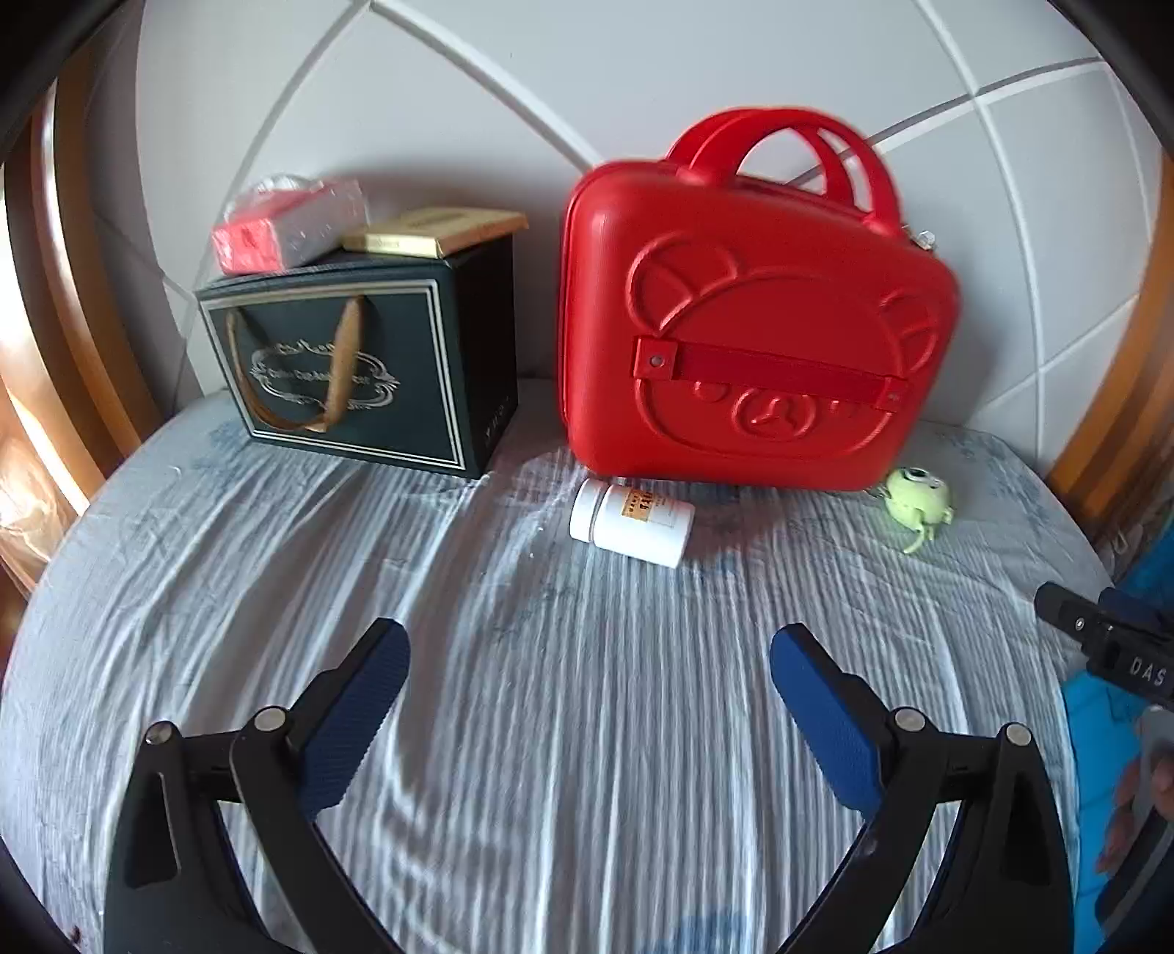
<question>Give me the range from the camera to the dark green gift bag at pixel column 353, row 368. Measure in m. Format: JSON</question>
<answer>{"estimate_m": 0.284}</answer>
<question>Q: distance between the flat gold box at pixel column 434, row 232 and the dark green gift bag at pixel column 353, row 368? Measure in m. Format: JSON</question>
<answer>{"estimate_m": 0.112}</answer>
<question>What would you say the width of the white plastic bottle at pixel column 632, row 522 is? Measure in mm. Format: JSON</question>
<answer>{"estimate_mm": 45}</answer>
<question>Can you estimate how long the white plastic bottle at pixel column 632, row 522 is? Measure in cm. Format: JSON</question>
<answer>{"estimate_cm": 7.9}</answer>
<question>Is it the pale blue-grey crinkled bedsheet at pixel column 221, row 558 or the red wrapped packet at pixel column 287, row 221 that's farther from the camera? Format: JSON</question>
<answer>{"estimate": "pale blue-grey crinkled bedsheet"}</answer>
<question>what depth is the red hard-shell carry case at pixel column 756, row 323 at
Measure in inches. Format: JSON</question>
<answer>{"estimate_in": 9.8}</answer>
